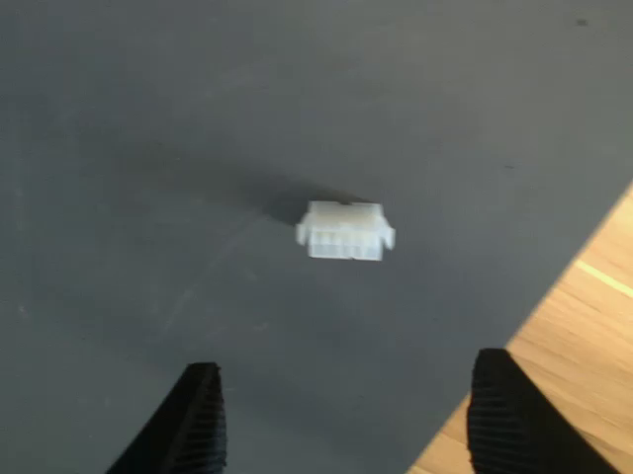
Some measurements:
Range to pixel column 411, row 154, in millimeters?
201 millimeters
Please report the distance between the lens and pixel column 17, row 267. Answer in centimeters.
22.4 centimeters
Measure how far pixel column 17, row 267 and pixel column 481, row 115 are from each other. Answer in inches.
6.8 inches
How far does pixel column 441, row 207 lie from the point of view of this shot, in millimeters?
208 millimeters
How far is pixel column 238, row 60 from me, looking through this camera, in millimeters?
192 millimeters
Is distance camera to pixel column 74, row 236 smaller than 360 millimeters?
yes
